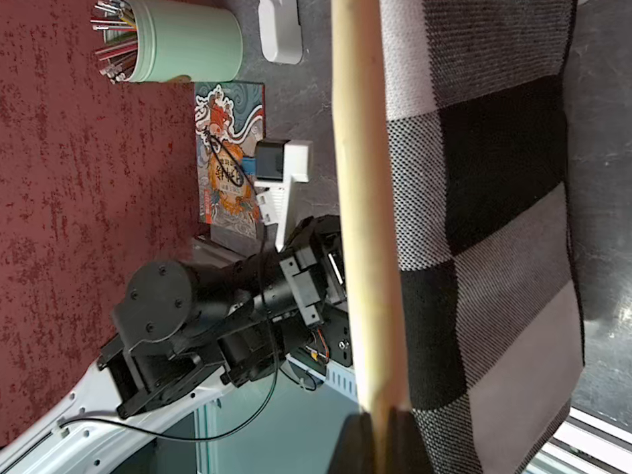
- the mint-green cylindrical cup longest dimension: 147 mm
